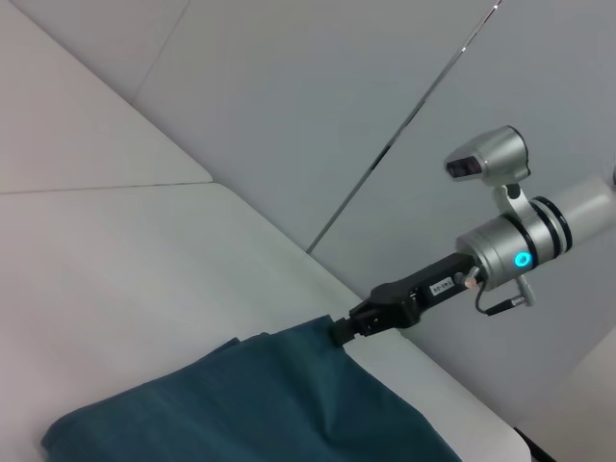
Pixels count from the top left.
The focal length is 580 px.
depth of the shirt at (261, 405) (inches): 18.0
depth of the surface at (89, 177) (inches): 25.3
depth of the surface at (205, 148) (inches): 36.2
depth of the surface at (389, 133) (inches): 32.1
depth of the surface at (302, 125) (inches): 33.8
